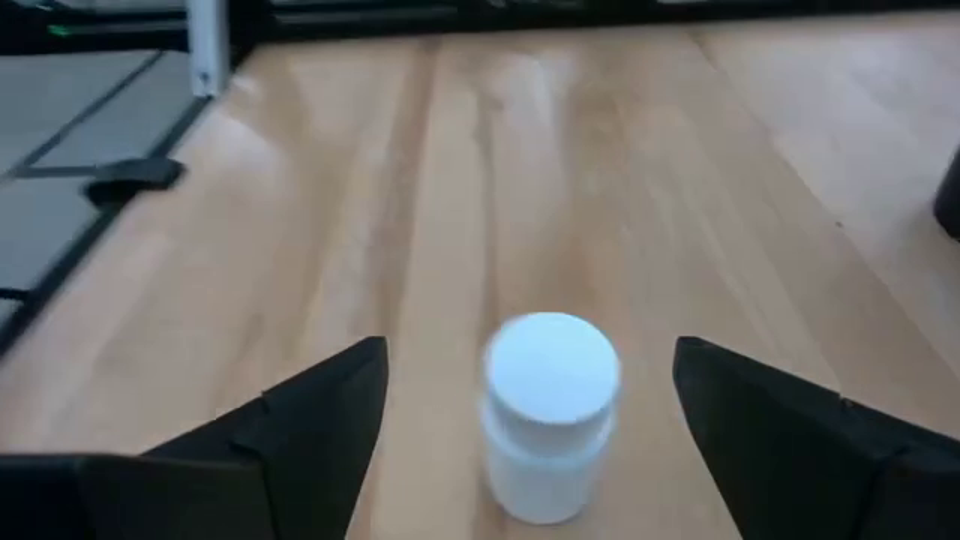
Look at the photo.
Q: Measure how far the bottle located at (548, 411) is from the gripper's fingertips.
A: ~0.019 m
